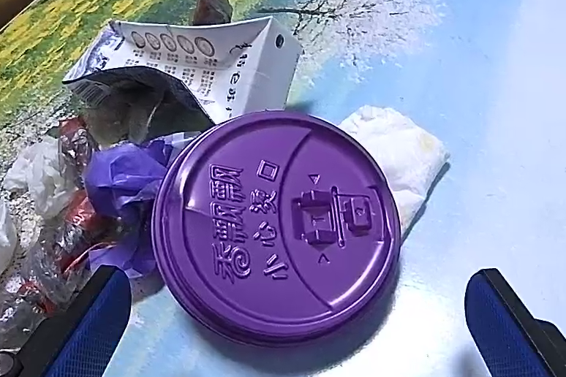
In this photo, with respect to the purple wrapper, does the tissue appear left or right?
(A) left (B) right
B
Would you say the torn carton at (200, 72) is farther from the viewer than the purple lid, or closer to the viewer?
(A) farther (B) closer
A
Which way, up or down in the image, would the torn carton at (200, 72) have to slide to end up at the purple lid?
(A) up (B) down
B
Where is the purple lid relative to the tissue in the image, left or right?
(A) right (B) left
B
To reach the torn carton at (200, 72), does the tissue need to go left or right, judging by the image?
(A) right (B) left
B
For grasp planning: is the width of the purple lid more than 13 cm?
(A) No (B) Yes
A
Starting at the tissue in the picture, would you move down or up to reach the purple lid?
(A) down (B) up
A
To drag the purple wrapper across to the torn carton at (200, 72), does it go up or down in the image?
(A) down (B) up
B
